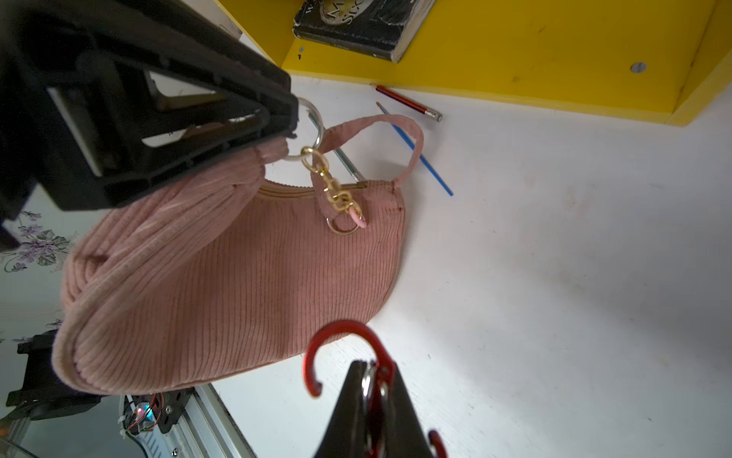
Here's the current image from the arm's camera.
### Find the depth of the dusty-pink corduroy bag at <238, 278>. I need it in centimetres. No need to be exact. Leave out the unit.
18

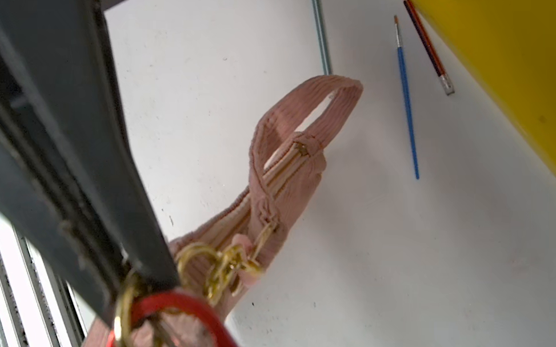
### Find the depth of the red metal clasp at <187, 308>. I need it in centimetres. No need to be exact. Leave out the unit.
7

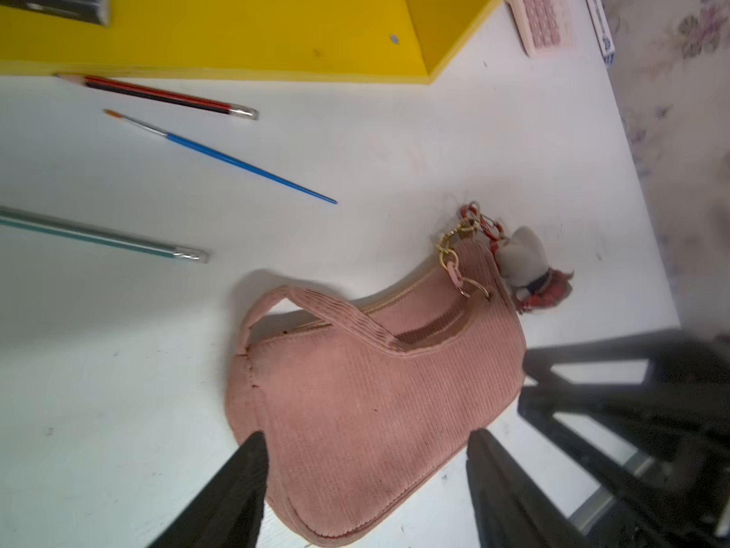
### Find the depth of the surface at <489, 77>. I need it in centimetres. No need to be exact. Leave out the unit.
37

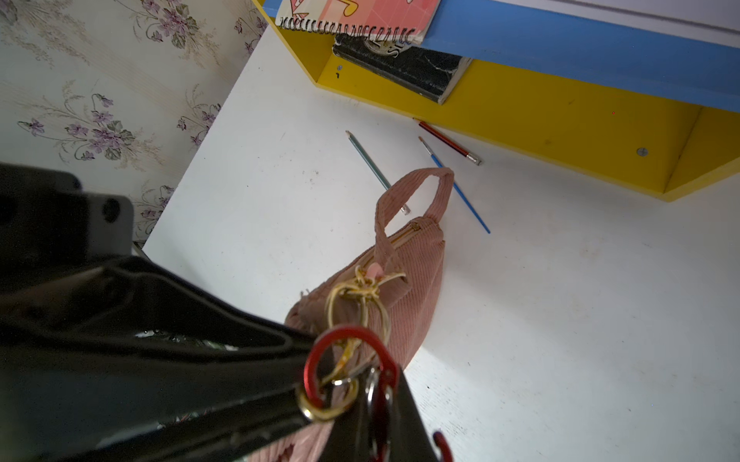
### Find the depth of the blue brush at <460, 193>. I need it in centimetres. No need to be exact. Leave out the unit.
34

